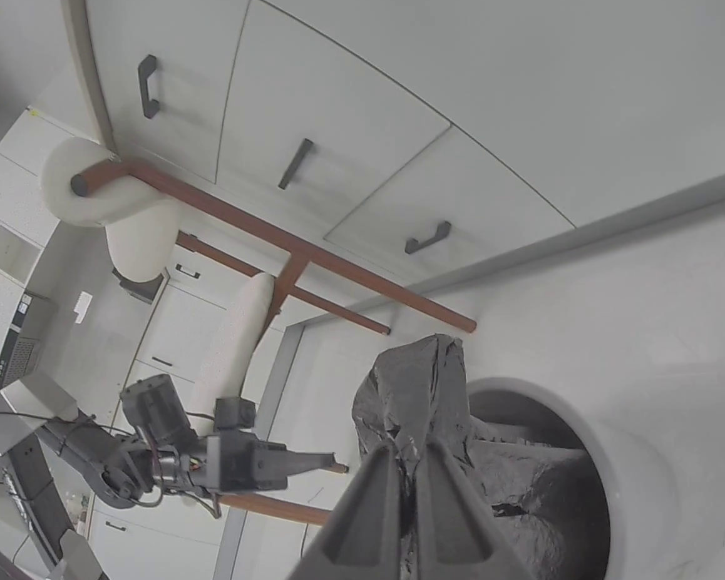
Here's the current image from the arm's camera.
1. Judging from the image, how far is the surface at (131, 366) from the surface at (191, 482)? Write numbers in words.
One hundred forty-four centimetres.
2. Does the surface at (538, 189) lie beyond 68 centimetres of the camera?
No.
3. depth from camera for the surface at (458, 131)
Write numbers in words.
Twenty-nine centimetres.
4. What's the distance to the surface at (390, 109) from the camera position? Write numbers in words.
Twenty-nine centimetres.
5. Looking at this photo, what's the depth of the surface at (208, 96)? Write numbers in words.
Thirty-four centimetres.
